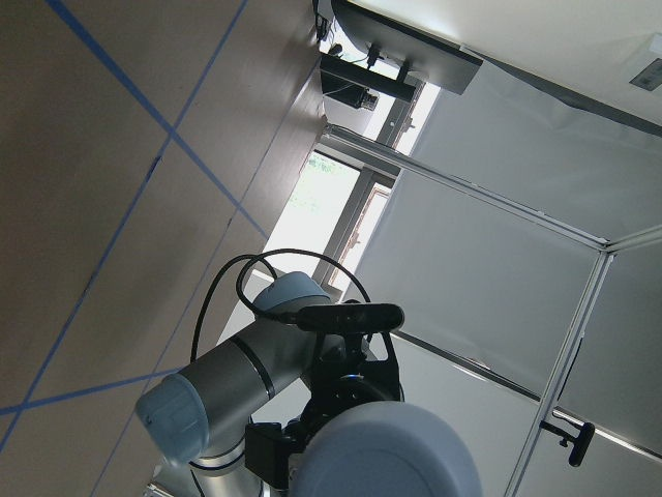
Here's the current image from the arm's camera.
### Using depth, how far is the surface at (514, 35) from the surface at (271, 227)?
a: 2008 mm
b: 3873 mm
c: 1041 mm
d: 7472 mm
a: 2008 mm

### Depth comparison between the surface at (233, 75) and the surface at (459, 144): which is farther?
a: the surface at (233, 75)
b: the surface at (459, 144)
b: the surface at (459, 144)

### Depth reading at the surface at (514, 35)?
a: 1354 mm
b: 2596 mm
c: 4978 mm
b: 2596 mm

### Is the surface at (177, 218) more distant from the camera than 1400 mm?
a: Yes
b: No
b: No

### Looking at this photo, what's the depth of the surface at (252, 224)?
a: 1686 mm
b: 1198 mm
b: 1198 mm

### Depth to the surface at (271, 227), please.
a: 1382 mm
b: 683 mm
c: 971 mm
a: 1382 mm

### depth of the surface at (13, 238)
a: 458 mm
b: 216 mm
a: 458 mm

